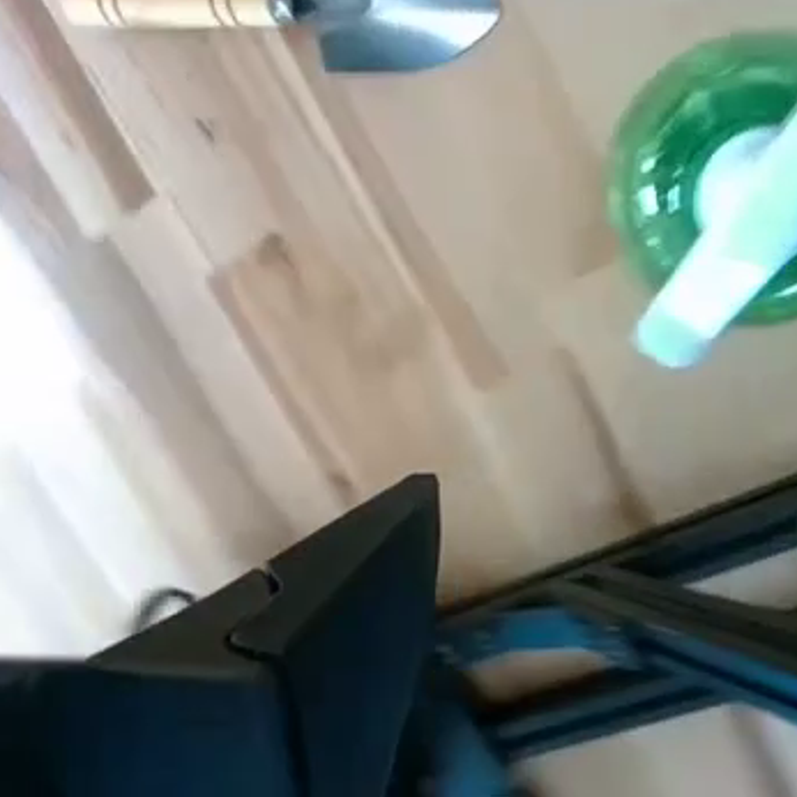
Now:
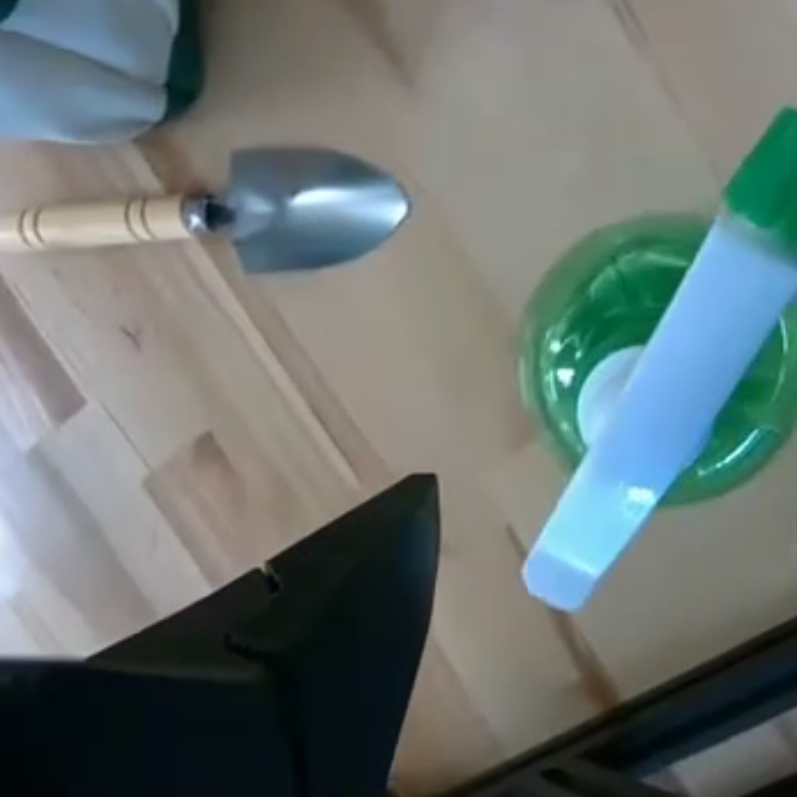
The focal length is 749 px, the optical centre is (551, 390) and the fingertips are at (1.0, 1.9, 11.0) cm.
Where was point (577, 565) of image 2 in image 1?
[690, 327]
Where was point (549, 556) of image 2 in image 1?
[664, 317]
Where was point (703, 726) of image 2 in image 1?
[733, 549]
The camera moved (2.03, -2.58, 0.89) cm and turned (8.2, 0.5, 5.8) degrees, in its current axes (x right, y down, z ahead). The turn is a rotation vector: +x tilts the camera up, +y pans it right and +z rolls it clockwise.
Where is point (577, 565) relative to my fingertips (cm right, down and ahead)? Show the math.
Match in image 1: (690, 327)
Lens distortion: small
With the camera's turn undone = (690, 327) rotated by (-8.2, -0.5, -5.8) degrees = (681, 421)
Parallax in y = 421 - 565 = -144 px
Pixels from centre = 421 - 390 = 31 px
Depth = (focal length * move down - pixels from centre * move ahead) / parallax = (749 * (-2.58) - 31 * 0.89) / (-144) = (-1932.42 - 27.59) / (-144) = -1960.01 / (-144) = 13.6 cm
Right of the camera = (x - centre x) * depth / focal length = (577 - 551) * 13.6 / 749 = 0.5 cm
Down from the camera = (y - centre y) * depth / focal length = (565 - 390) * 13.6 / 749 = 3.2 cm
Offset = (right, down, depth) - fingertips = (0.5, 3.2, 13.6) - (1.0, 1.9, 11.0) = (-0.5, 1.3, 2.6) cm
Between the fingers? no
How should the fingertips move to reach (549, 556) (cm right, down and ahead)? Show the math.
Match in image 1: (664, 317)
Lens distortion: small
With the camera's turn undone = (664, 317) rotated by (-8.2, -0.5, -5.8) degrees = (654, 414)
Parallax in y = 414 - 556 = -142 px
Pixels from centre = 414 - 390 = 24 px
Depth = (focal length * move down - pixels from centre * move ahead) / parallax = (749 * (-2.58) - 24 * 0.89) / (-142) = (-1932.42 - 21.36) / (-142) = -1953.78 / (-142) = 13.8 cm
Right of the camera = (x - centre x) * depth / focal length = (549 - 551) * 13.8 / 749 = 0.0 cm
Down from the camera = (y - centre y) * depth / focal length = (556 - 390) * 13.8 / 749 = 3.1 cm
Offset = (right, down, depth) - fingertips = (0.0, 3.1, 13.8) - (1.0, 1.9, 11.0) = (-1.0, 1.2, 2.8) cm
Between the fingers? no
